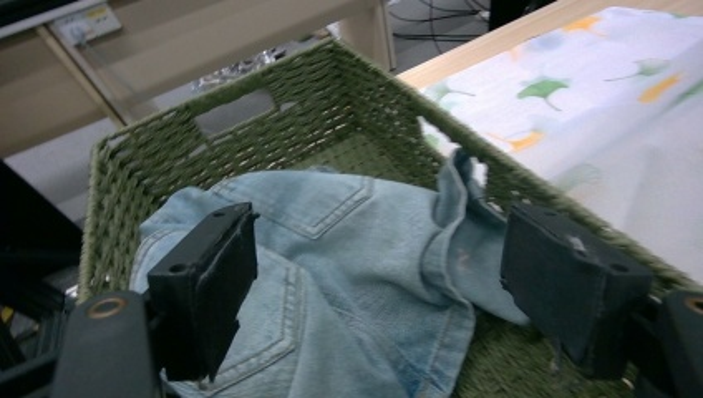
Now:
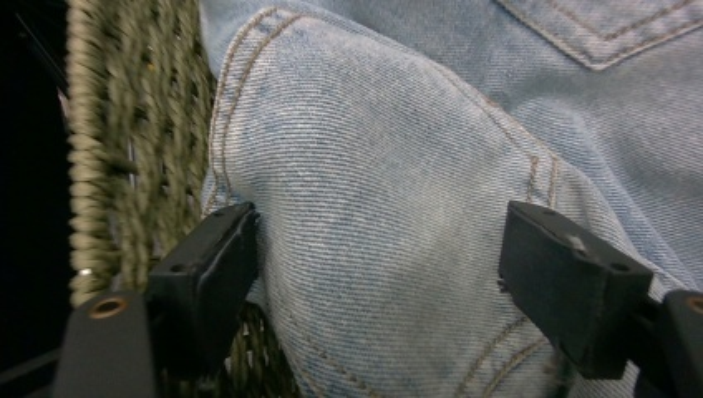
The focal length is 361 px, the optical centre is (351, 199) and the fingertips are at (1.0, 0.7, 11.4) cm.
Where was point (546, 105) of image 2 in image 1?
[303, 257]
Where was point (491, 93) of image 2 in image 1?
[278, 255]
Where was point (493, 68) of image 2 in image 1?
[277, 244]
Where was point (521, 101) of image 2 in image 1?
[295, 256]
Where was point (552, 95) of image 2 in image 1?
[307, 252]
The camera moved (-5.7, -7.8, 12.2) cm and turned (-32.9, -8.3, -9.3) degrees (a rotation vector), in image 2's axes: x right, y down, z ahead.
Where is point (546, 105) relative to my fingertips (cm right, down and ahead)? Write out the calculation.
Same point in image 1: (303, 257)
Lens distortion: small
Corrected for the turn = (303, 257) rotated by (32.9, 8.3, 9.3) degrees = (364, 36)
Disparity in x = 364 - 546 = -182 px
Pixels from centre = 364 - 351 = 13 px
Depth = (focal length · move right - pixels from centre · move ahead) / disparity = (361 · (-5.7) - 13 · 12.2) / (-182) = (-2057.7 - 158.6) / (-182) = -2216.3 / (-182) = 12.2 cm
Right of the camera = (x - centre x) · depth / focal length = (546 - 351) · 12.2 / 361 = 6.6 cm
Down from the camera = (y - centre y) · depth / focal length = (105 - 199) · 12.2 / 361 = -3.2 cm
From the fingertips = (right, down, depth) - fingertips = (6.6, -3.2, 12.2) - (1.0, 0.7, 11.4) = (5.6, -3.9, 0.8) cm
Between the fingers? no
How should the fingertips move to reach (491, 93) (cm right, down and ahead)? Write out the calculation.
Same point in image 1: (278, 255)
Lens distortion: small
Corrected for the turn = (278, 255) rotated by (32.9, 8.3, 9.3) degrees = (338, 30)
Disparity in x = 338 - 491 = -153 px
Pixels from centre = 338 - 351 = -13 px
Depth = (focal length · move right - pixels from centre · move ahead) / disparity = (361 · (-5.7) - (-13) · 12.2) / (-153) = (-2057.7 - (-158.6)) / (-153) = -1899.1 / (-153) = 12.4 cm
Right of the camera = (x - centre x) · depth / focal length = (491 - 351) · 12.4 / 361 = 4.8 cm
Down from the camera = (y - centre y) · depth / focal length = (93 - 199) · 12.4 / 361 = -3.6 cm
From the fingertips = (right, down, depth) - fingertips = (4.8, -3.6, 12.4) - (1.0, 0.7, 11.4) = (3.8, -4.3, 1.0) cm
Between the fingers? no
